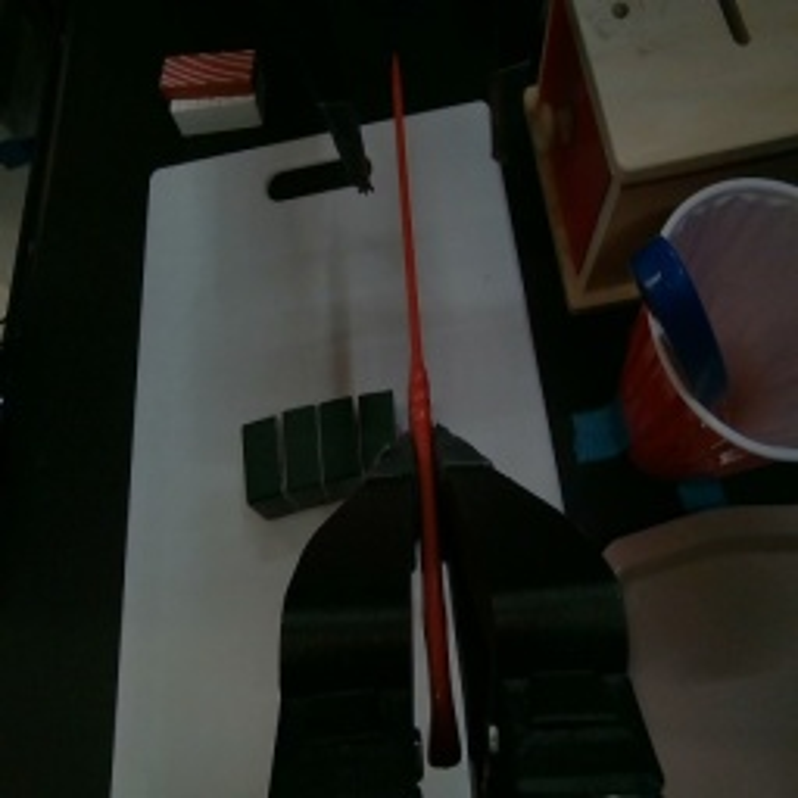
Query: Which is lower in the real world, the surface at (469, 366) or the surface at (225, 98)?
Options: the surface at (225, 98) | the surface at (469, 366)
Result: the surface at (469, 366)
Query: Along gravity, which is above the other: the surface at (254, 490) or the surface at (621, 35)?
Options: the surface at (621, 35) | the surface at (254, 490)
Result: the surface at (621, 35)
